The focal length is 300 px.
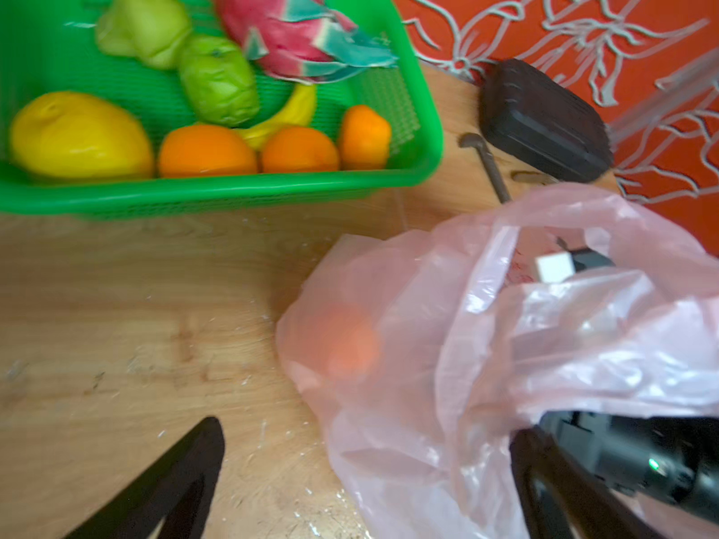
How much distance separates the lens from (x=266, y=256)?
0.303m

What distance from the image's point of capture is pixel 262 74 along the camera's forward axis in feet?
1.147

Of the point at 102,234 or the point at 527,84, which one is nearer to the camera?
the point at 102,234

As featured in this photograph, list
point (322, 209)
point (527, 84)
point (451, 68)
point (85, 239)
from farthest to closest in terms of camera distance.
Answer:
point (451, 68) > point (527, 84) > point (322, 209) > point (85, 239)

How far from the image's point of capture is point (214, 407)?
252 millimetres

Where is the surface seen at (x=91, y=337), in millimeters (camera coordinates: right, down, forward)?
(-203, 48, 234)

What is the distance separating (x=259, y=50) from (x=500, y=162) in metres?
0.401

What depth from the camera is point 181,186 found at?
0.640ft

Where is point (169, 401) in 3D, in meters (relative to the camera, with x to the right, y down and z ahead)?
(-0.149, 0.097, 0.242)

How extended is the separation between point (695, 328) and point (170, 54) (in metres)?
0.392

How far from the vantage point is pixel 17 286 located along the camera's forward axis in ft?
0.740

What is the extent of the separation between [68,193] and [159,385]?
5.65 inches

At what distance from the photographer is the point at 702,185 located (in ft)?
1.897

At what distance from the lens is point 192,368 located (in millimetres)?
253

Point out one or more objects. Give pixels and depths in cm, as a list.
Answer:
- lemon [80,135]: 19.8 cm
- banana [295,110]: 31.9 cm

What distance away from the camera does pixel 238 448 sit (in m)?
0.251

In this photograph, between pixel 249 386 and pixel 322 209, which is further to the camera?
pixel 322 209

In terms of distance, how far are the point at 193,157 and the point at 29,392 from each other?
0.620ft
